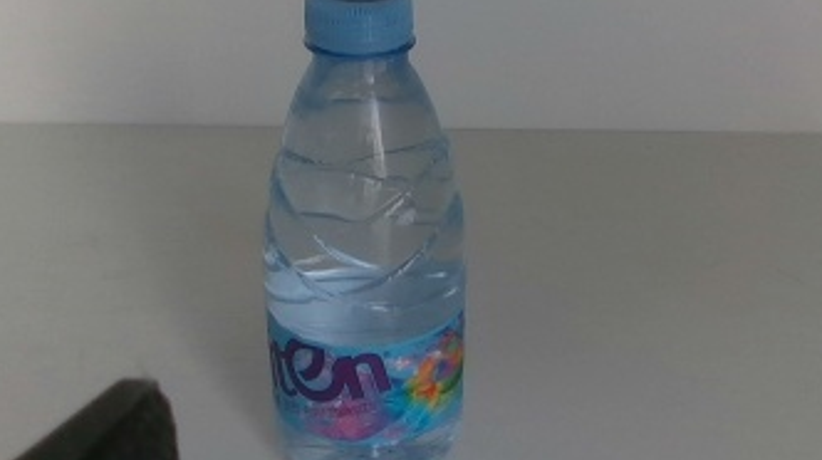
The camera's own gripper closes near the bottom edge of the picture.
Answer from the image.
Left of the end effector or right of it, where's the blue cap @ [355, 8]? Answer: left
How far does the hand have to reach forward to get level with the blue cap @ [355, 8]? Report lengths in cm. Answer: 21.4
